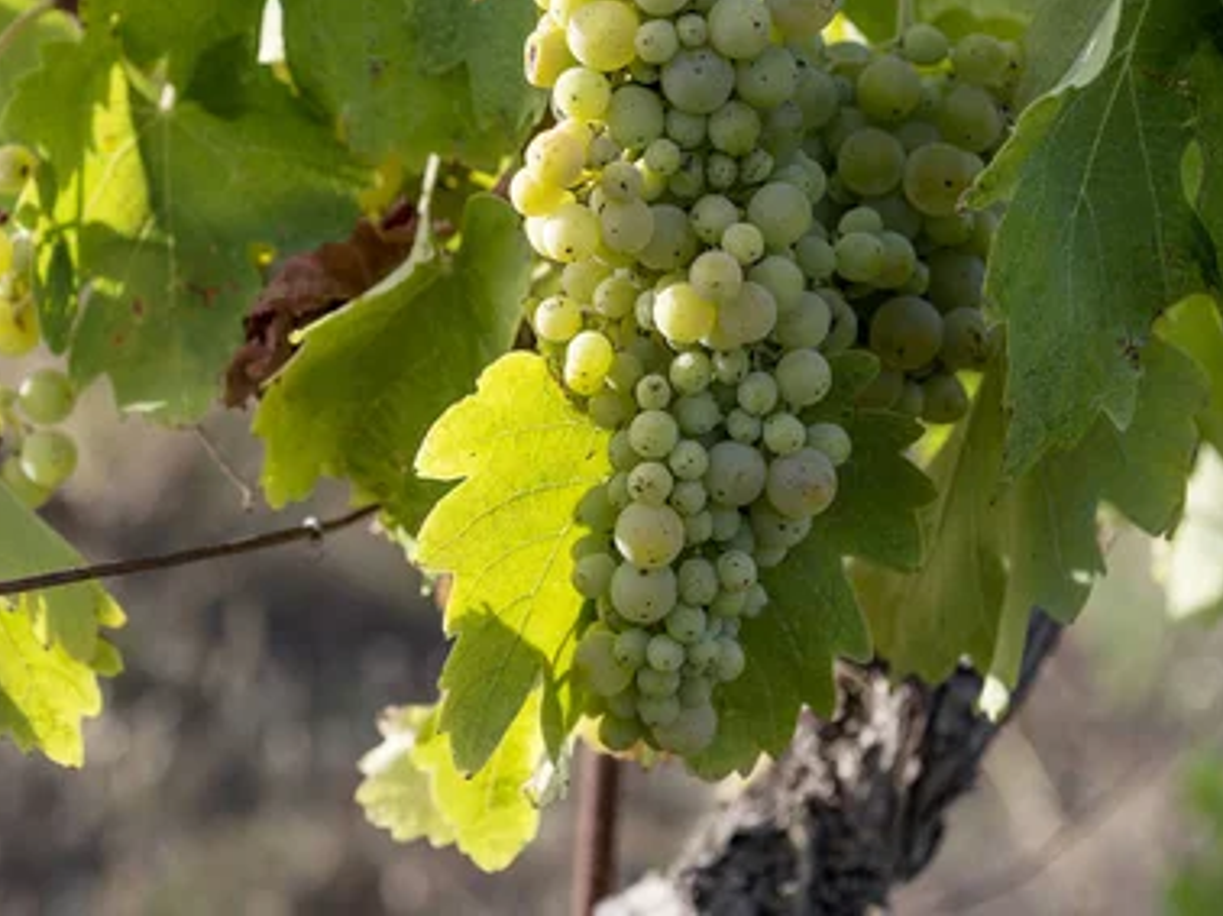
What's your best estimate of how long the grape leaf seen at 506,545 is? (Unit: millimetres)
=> Around 90 millimetres, longest side.
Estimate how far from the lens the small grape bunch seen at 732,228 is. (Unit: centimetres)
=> Roughly 64.6 centimetres from the viewpoint.
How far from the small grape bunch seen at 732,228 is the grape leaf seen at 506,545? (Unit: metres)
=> Close to 0.087 metres.
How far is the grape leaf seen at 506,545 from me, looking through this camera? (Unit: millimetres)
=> Depth: 677 millimetres.
